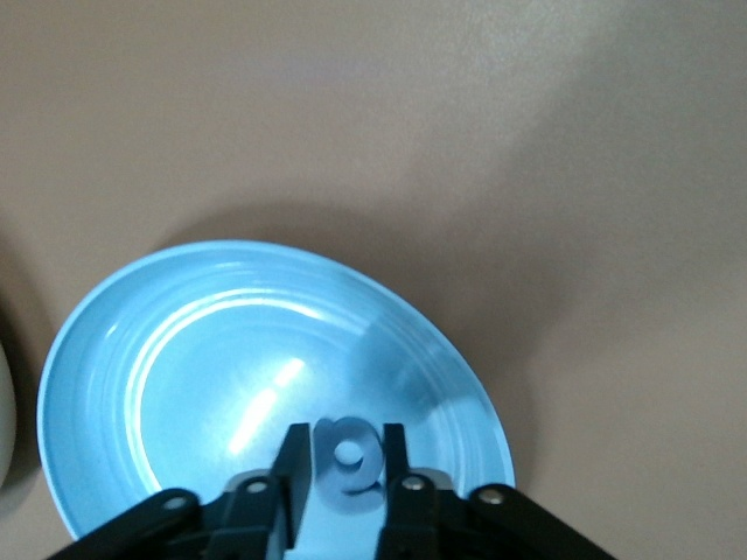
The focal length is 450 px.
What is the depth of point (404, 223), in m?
0.17
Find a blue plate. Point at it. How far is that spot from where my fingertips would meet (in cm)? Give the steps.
Where the fingertips would meet: pixel (346, 446), depth ≈ 16.4 cm
Blue plate: pixel (182, 368), depth ≈ 19.3 cm
Forward = object depth - fingertip depth = 19.3 - 16.4 = 2.9 cm
Right of the fingertips ≈ -7.2 cm
Down from the fingertips ≈ -2.3 cm
Straight-line distance = √(forward² + right² + down²) = √(2.9² + (-7.2)² + (-2.3)²) = 8.1 cm
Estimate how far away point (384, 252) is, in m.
0.18
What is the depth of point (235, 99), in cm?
17.1
